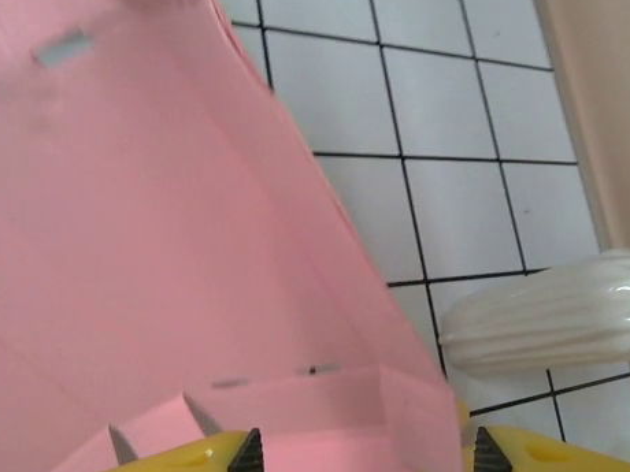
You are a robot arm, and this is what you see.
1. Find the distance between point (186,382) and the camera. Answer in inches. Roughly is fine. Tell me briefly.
That's 11 inches.
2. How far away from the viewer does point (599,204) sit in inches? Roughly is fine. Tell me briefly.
I'd say 20 inches.
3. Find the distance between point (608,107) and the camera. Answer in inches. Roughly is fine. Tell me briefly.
20 inches or so.
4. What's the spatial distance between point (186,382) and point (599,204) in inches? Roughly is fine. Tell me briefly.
Roughly 16 inches in a straight line.
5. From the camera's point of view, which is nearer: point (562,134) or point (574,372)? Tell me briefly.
Point (574,372) is closest.
